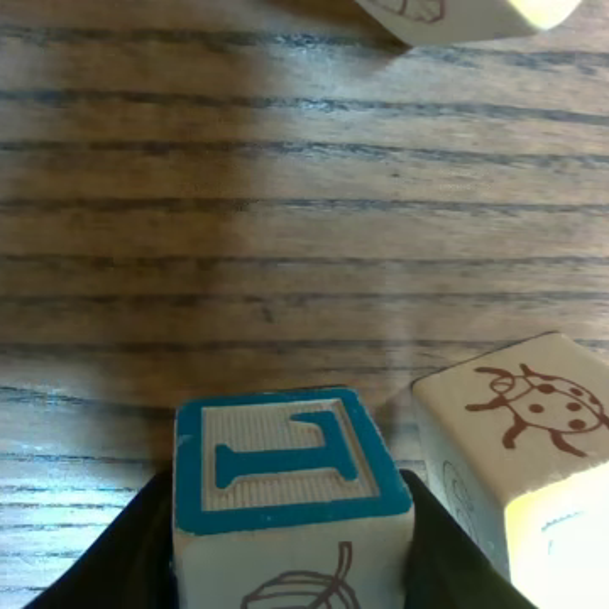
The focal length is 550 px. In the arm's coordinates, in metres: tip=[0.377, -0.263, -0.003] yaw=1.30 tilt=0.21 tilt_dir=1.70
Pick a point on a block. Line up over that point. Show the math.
Block: at (569, 462)
Going straight down, the gripper lands at: (269, 482)
Error right in the image ≈ 0.036 m
Error up in the image ≈ 0.020 m
Image right, in the arm's axes = (cos(yaw), sin(yaw)) = (cos(1.30), sin(1.30)) = (0.267, 0.964)
Image up, in the arm's axes = (-sin(yaw), cos(yaw)) = (-0.964, 0.267)
Move = error right · image right + error up · image up = 0.036 · (0.267, 0.964) + 0.020 · (-0.964, 0.267) = (-0.010, 0.040) m
Target = tip + move = (0.377, -0.263) + (-0.010, 0.040) = (0.367, -0.223) m
Length of the move = √((-0.010)² + 0.040²) = 0.041 m
Lined up to begin with (within 0.02 m)? 0.041 ≥ 0.02, so no
